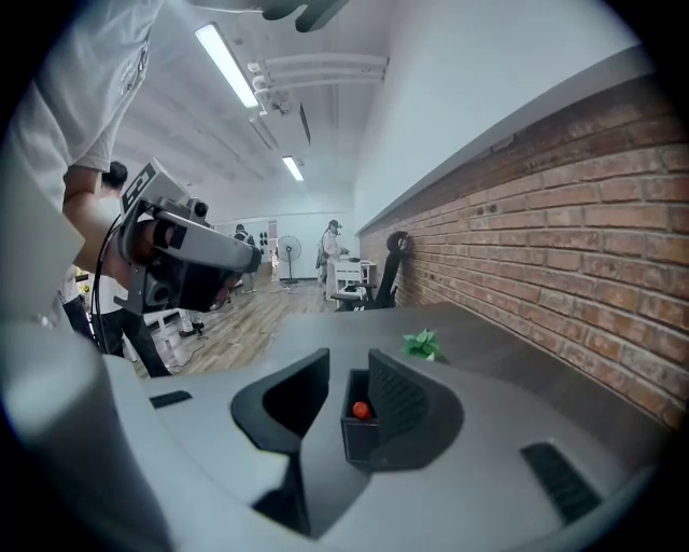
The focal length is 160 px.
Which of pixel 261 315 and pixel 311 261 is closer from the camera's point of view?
pixel 261 315

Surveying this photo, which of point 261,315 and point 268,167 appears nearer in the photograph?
point 261,315

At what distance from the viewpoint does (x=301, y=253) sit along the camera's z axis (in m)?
4.64

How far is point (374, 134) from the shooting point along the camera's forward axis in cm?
162.9

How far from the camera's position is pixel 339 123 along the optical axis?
2.07m

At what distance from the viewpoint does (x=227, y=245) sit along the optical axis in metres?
0.12

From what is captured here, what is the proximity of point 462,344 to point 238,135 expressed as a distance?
13.850 feet

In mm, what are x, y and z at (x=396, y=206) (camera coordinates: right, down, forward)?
(468, -626, 1443)

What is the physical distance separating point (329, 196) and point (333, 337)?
14.769 ft

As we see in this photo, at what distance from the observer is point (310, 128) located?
2.21 metres

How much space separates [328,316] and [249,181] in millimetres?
5310

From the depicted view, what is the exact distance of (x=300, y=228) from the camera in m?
4.49

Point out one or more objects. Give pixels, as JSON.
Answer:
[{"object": "holder", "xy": [361, 433]}]

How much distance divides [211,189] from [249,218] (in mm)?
1804

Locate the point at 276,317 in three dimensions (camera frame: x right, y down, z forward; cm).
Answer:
(-110.4, 69.7, 237.1)

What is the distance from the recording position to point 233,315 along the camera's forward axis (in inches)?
93.28

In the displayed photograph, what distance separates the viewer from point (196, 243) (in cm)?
10.3

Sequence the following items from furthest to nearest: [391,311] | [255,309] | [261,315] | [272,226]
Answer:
[272,226] → [255,309] → [261,315] → [391,311]
